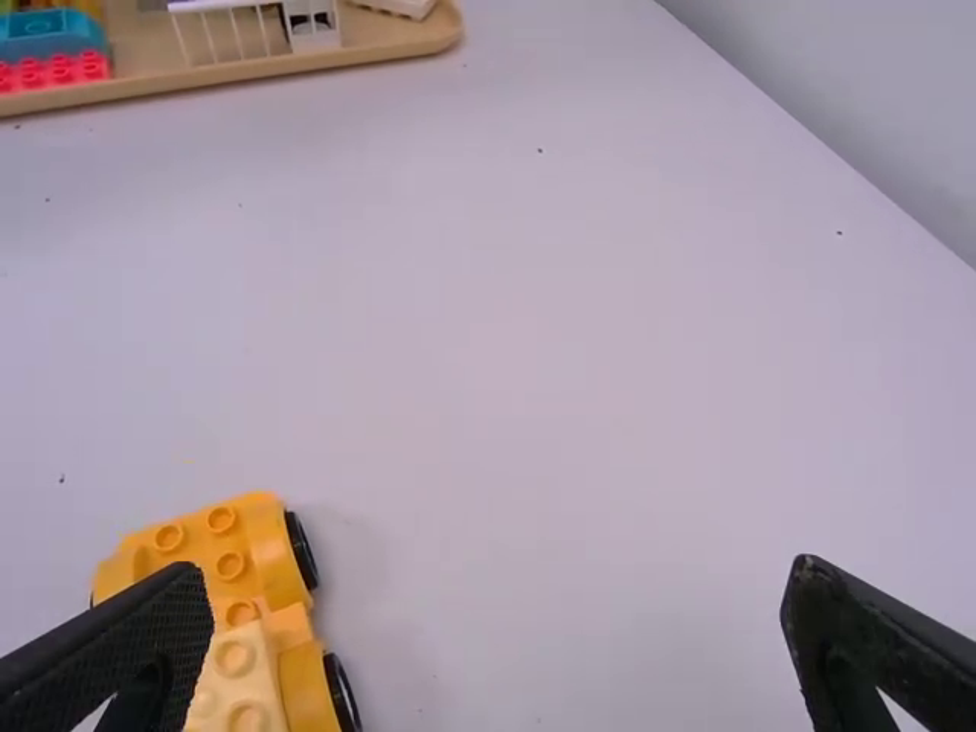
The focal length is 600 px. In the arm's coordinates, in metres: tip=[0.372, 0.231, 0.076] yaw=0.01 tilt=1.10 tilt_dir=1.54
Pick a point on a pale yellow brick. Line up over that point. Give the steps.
Pale yellow brick: at (235, 671)
Going straight down, the gripper lands at: (469, 706)
Gap right in the picture: about -0.062 m
Gap up in the picture: about 0.002 m
Picture right, in the arm's axes = (cos(yaw), sin(yaw)) = (cos(0.01), sin(0.01)) = (1.000, 0.010)
Picture up, in the arm's axes = (-sin(yaw), cos(yaw)) = (-0.010, 1.000)
Move = gap right * picture right + gap up * picture up = -0.062 * (1.000, 0.010) + 0.002 * (-0.010, 1.000) = (-0.062, 0.001) m
New position = tip + move = (0.372, 0.231) + (-0.062, 0.001) = (0.310, 0.232) m
Length of the move = sqrt((-0.062)^2 + 0.001^2) = 0.062 m
Lined up to begin with (within 0.02 m)? 0.062 >= 0.02, so no
